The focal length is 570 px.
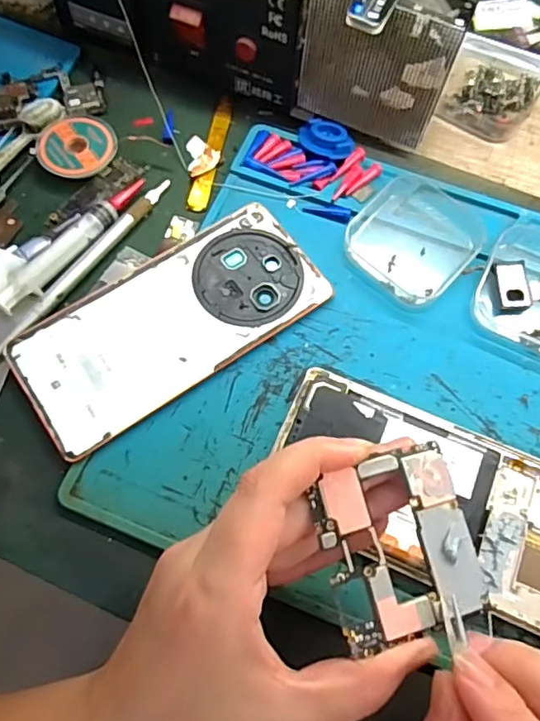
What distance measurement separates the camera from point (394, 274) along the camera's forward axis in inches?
12.30

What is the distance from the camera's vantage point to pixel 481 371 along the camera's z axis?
0.29 m

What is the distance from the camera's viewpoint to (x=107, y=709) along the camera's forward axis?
0.20 meters

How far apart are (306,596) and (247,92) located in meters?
0.28

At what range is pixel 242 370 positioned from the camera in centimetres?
29.1

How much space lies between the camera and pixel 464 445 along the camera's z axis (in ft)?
0.89

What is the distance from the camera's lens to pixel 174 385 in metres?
0.28

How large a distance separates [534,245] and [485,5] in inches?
7.88

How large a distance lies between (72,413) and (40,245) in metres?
0.10

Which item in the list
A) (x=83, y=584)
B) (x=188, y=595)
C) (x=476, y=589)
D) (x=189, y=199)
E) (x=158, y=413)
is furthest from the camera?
(x=189, y=199)

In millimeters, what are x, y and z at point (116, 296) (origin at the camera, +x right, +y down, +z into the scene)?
(-81, -34, 301)

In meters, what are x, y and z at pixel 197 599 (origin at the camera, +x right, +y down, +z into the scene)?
(-0.023, 0.077, 0.184)

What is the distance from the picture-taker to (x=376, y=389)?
0.945 ft

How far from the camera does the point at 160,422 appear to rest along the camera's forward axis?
0.918 feet

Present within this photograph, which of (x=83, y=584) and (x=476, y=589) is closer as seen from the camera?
(x=476, y=589)

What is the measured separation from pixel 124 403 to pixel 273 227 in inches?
5.03

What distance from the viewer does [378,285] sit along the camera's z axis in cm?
31.0

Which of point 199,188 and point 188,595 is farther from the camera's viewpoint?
point 199,188

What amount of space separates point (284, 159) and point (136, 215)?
0.307 ft

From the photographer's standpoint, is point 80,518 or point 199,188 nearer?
point 80,518

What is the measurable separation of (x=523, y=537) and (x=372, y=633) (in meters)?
0.10

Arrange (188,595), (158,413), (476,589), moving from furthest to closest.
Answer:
(158,413), (476,589), (188,595)

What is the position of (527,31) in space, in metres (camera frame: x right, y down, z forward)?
(0.177, -0.226, 0.390)
